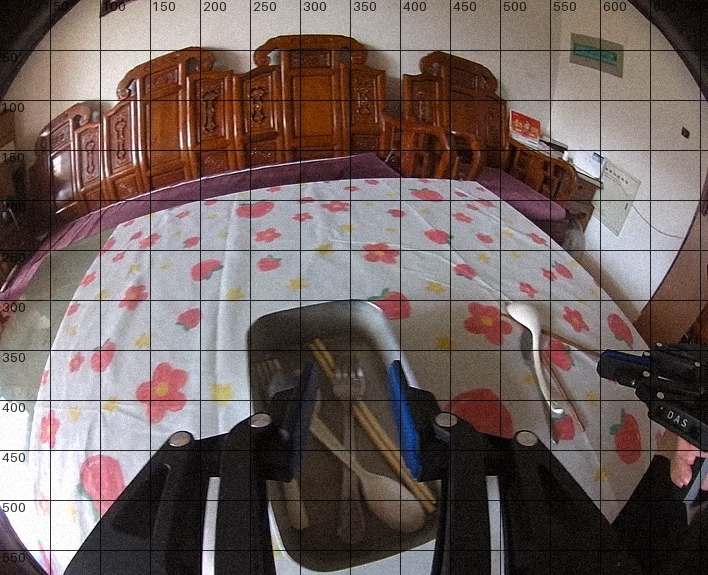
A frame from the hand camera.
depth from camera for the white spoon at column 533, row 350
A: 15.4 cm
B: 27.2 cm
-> B: 27.2 cm
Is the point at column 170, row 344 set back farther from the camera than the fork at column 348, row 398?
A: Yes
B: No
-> A: Yes
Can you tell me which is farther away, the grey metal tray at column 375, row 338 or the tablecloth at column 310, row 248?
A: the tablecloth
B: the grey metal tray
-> A: the tablecloth
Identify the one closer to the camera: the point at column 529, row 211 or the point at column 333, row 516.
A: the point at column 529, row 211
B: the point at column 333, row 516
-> B: the point at column 333, row 516
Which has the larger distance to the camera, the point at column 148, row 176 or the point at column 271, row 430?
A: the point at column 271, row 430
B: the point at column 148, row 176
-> B: the point at column 148, row 176
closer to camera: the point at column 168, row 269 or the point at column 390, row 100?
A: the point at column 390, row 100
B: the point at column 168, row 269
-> B: the point at column 168, row 269
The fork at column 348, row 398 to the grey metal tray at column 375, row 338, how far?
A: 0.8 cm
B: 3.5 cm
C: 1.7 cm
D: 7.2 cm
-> D: 7.2 cm
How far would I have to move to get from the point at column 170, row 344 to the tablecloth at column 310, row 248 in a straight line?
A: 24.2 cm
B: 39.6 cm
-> A: 24.2 cm
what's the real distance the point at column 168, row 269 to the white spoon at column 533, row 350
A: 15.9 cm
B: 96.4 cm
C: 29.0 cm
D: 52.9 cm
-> D: 52.9 cm
